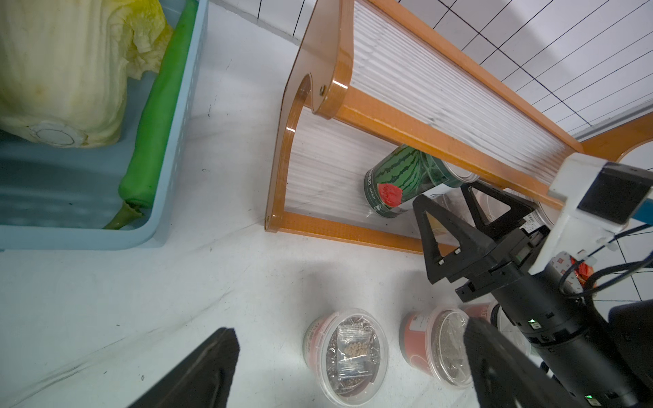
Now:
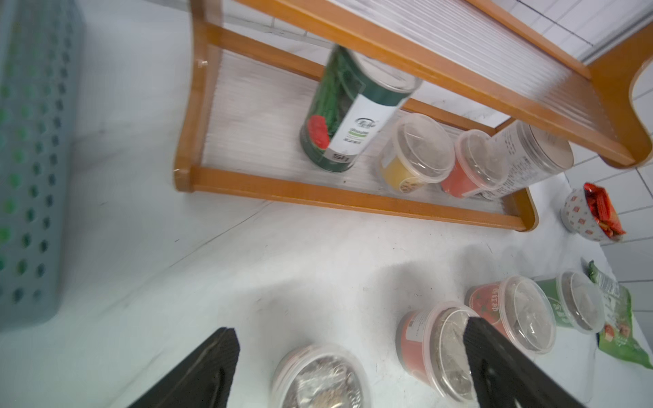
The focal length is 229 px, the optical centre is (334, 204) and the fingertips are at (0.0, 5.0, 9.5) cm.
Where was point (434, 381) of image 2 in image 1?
[432, 364]
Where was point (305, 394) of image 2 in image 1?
[342, 341]
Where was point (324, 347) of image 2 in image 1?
[357, 310]
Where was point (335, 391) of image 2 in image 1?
[362, 345]
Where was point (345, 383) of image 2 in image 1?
[369, 341]
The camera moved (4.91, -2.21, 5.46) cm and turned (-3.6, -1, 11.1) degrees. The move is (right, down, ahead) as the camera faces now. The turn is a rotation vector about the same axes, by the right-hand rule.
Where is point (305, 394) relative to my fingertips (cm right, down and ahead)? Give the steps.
Match in image 1: (342, 341)
Lens distortion: small
Without the rotation = (342, 341) rotated by (3.6, 1, -11.1) degrees = (370, 318)
Disparity in y = 318 − 394 = -76 px
Pixels from centre = 318 − 204 = 114 px
Depth = (focal length × move down − pixels from centre × move ahead) ÷ disparity = (229 × (-2.21) − 114 × 5.46) ÷ (-76) = (-506.09 − 622.44) ÷ (-76) = -1128.53 ÷ (-76) = 14.8 cm
Right of the camera ≈ -1.9 cm
Down from the camera ≈ 11.6 cm
From the fingertips = (right, down, depth) − fingertips = (-1.9, 11.6, 14.8) − (0.0, 5.0, 9.5) = (-1.9, 6.6, 5.3) cm
Is that point where the fingertips would close? no
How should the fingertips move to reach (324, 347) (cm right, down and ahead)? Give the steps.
Match in image 1: (357, 310)
Lens distortion: small
Without the rotation = (357, 310) rotated by (3.6, 1, -11.1) degrees = (379, 287)
Disparity in y = 287 − 347 = -60 px
Pixels from centre = 287 − 204 = 83 px
Depth = (focal length × move down − pixels from centre × move ahead) ÷ disparity = (229 × (-2.21) − 83 × 5.46) ÷ (-60) = (-506.09 − 453.18) ÷ (-60) = -959.27 ÷ (-60) = 16.0 cm
Right of the camera ≈ -0.7 cm
Down from the camera ≈ 9.4 cm
From the fingertips = (right, down, depth) − fingertips = (-0.7, 9.4, 16.0) − (0.0, 5.0, 9.5) = (-0.7, 4.4, 6.5) cm
Is that point where the fingertips would close? no
